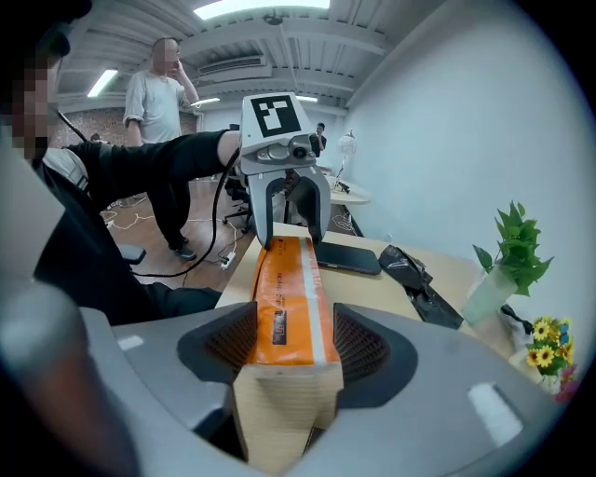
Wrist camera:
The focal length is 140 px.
### How far away does the surface at (255, 176) sit from the point where this was shot?
0.16 m

### Measure the surface at (255, 176) to the surface at (358, 217), straight line.
2.17 m

### Who's closer to the camera, the surface at (396, 148) or the surface at (402, 259)?
the surface at (402, 259)

